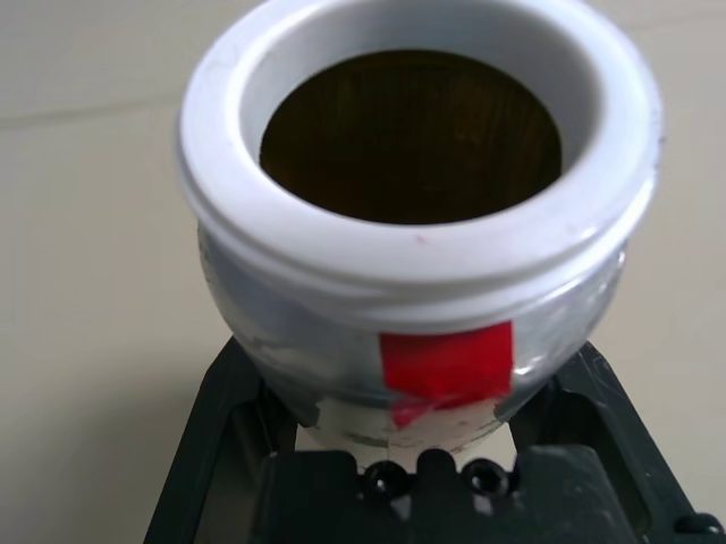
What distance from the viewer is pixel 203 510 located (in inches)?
2.55

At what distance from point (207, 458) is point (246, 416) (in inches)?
0.46

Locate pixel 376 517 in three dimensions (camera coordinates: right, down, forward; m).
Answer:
(0.002, 0.030, 0.056)

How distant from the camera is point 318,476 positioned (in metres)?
0.060

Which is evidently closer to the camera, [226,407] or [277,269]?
[277,269]

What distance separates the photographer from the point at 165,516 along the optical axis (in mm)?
64

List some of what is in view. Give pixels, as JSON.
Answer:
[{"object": "bottle", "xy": [420, 215]}]

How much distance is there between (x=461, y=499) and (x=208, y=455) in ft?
0.131

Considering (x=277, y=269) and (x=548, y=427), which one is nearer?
(x=277, y=269)

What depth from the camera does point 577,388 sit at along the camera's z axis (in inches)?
3.07

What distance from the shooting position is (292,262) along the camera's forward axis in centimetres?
4.7

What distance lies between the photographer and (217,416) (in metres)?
0.078

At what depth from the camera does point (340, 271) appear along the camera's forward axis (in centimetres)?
4.6

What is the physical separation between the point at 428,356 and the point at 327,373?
13 mm

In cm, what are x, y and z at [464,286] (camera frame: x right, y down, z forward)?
(1.0, 0.1, 4.6)

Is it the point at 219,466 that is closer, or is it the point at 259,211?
the point at 259,211

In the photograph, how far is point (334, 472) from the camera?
6.1 cm
